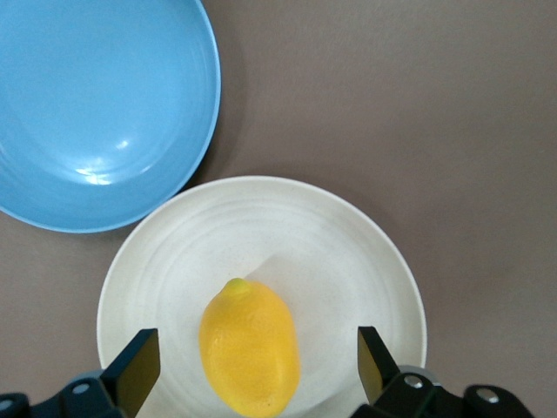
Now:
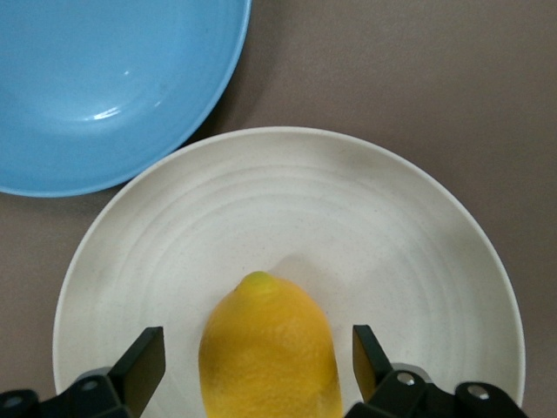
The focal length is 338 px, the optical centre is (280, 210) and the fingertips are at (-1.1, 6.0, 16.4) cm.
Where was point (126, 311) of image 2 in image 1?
[146, 309]
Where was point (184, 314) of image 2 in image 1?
[188, 309]
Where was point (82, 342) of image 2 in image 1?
[116, 333]
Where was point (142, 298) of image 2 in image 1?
[157, 299]
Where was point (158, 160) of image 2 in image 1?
[162, 203]
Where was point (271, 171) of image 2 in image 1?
[245, 203]
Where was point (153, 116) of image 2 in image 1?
[156, 167]
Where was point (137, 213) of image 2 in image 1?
[149, 239]
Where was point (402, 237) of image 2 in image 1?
[344, 246]
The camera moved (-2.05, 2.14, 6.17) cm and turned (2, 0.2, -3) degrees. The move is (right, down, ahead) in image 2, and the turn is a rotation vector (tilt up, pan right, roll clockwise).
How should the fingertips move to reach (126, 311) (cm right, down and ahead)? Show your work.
In image 1: (146, 309)
Lens distortion: small, but the point shifts too little to triangulate reliably
Depth ≈ 16.9 cm
Right of the camera = (x - centre x) × depth / focal length = (126 - 280) × 16.9 / 338 = -7.7 cm
Down from the camera = (y - centre y) × depth / focal length = (311 - 210) × 16.9 / 338 = 5.0 cm
From the fingertips = (right, down, depth) - fingertips = (-7.7, 5.0, 16.9) - (-1.1, 6.0, 16.4) = (-6.6, -1.0, 0.5) cm
Between the fingers? no
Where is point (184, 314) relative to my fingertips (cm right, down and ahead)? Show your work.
In image 1: (188, 309)
Lens distortion: small
With the camera's turn undone = (188, 309) rotated by (-2, -0.2, 3) degrees = (180, 317)
Disparity in x = 180 - 184 = -4 px, too small to triangulate
Depth ≈ 17.6 cm
Right of the camera = (x - centre x) × depth / focal length = (184 - 280) × 17.6 / 338 = -5.0 cm
Down from the camera = (y - centre y) × depth / focal length = (314 - 210) × 17.6 / 338 = 5.4 cm
From the fingertips = (right, down, depth) - fingertips = (-5.0, 5.4, 17.6) - (-1.1, 6.0, 16.4) = (-3.9, -0.6, 1.2) cm
Between the fingers? maybe
